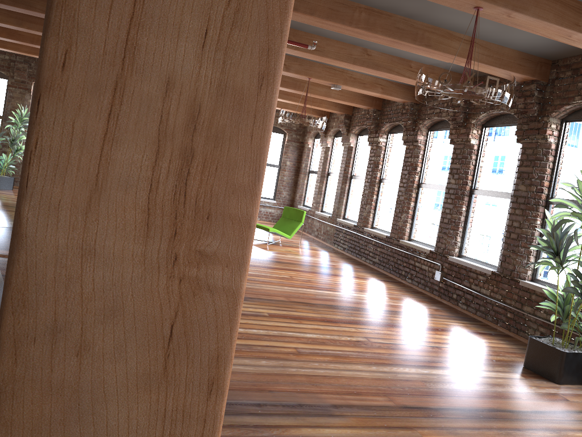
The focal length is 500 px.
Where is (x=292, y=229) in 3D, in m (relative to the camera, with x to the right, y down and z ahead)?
(0.04, 0.73, 10.76)

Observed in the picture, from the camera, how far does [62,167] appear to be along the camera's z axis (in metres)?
0.60

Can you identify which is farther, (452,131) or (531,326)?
(452,131)

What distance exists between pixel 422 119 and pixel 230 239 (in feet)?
28.1

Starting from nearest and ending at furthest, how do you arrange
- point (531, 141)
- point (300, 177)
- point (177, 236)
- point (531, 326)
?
point (177, 236) → point (531, 326) → point (531, 141) → point (300, 177)

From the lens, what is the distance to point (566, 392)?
4403mm

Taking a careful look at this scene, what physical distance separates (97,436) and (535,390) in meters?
4.58

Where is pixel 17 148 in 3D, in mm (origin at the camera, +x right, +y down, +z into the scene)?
(-6590, -1132, 12149)

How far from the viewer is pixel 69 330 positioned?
2.02ft

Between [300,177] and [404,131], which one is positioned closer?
[404,131]

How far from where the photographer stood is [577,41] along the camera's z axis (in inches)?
183

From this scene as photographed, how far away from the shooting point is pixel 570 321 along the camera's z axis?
493cm

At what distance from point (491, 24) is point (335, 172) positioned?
767 centimetres

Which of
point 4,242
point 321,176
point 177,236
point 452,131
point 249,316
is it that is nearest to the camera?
point 177,236

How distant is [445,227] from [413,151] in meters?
1.80

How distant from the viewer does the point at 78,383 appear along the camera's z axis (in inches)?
24.6

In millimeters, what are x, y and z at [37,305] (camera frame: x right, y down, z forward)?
(-304, 132, 603)

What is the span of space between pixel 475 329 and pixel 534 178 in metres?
1.99

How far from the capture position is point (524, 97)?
6262mm

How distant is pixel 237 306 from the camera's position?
0.68m

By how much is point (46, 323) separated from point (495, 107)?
449 cm

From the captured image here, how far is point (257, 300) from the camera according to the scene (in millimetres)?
5734

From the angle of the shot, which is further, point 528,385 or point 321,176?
point 321,176
